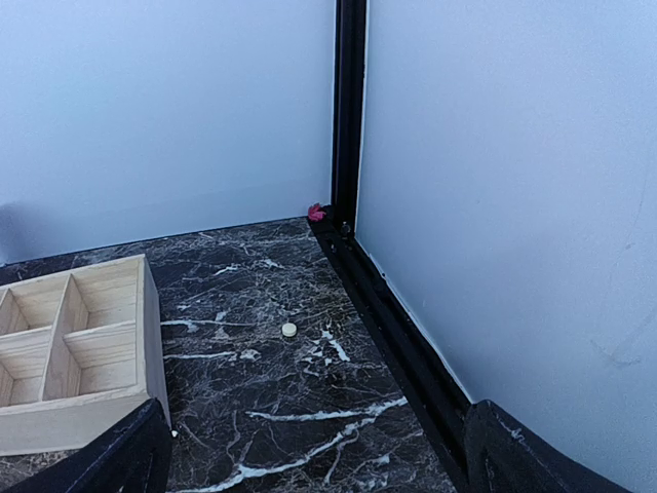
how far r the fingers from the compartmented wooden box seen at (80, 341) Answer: My estimate: 9.1 inches.
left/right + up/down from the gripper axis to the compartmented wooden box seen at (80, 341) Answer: It's 7.4 inches left and 3.1 inches down in the gripper's frame.
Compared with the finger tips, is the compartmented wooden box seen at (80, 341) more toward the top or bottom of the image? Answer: The compartmented wooden box seen at (80, 341) is closer to the top edge than the finger tips.
